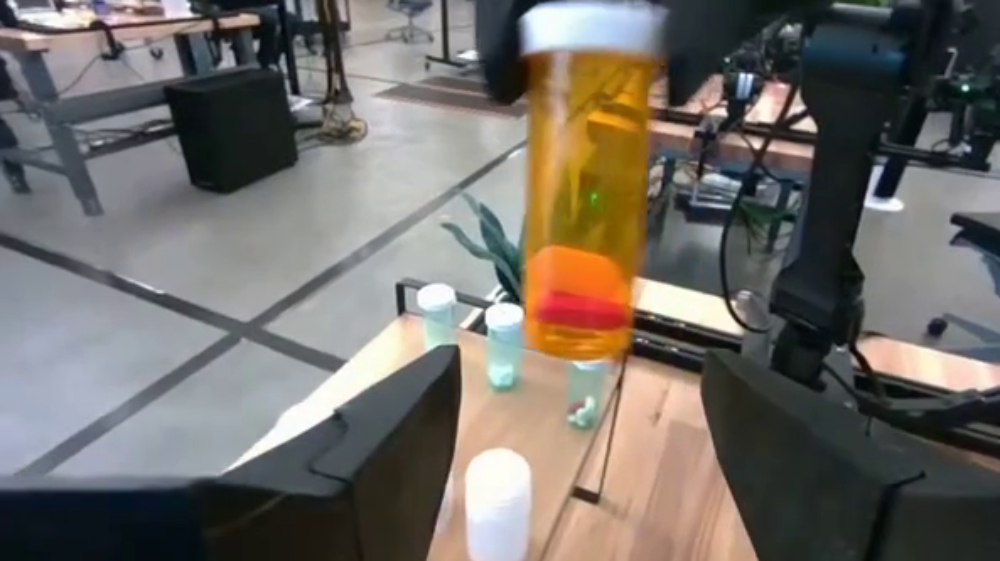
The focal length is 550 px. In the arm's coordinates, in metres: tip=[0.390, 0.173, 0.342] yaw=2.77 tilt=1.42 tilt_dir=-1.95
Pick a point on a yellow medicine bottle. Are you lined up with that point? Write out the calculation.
Yellow medicine bottle: at (591, 37)
Where the gripper would land if lowered vertically: (593, 374)
Error right in the picture: about -0.004 m
Error up in the picture: about 0.022 m
Picture right, in the arm's axes = (cos(yaw), sin(yaw)) = (cos(2.77), sin(2.77)) = (-0.932, 0.363)
Picture up, in the arm's axes = (-sin(yaw), cos(yaw)) = (-0.363, -0.932)
Move = error right * picture right + error up * picture up = -0.004 * (-0.932, 0.363) + 0.022 * (-0.363, -0.932) = (-0.004, -0.022) m
Goal = tip + move = (0.390, 0.173) + (-0.004, -0.022) = (0.386, 0.151) m
Length of the move = sqrt((-0.004)^2 + (-0.022)^2) = 0.022 m
Lined up (within 0.02 m)? 0.022 >= 0.02, so no
